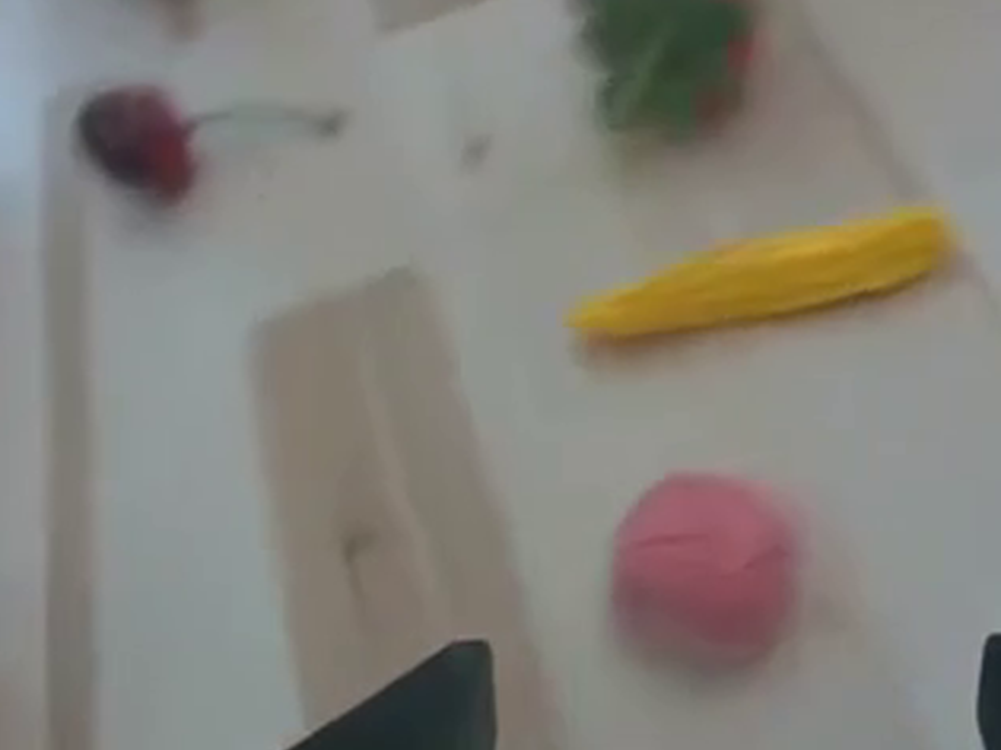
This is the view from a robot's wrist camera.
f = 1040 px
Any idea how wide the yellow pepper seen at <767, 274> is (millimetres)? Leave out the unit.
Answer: 14
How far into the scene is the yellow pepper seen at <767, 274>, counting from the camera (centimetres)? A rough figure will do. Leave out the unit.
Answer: 18
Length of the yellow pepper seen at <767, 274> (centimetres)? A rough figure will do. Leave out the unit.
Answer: 7
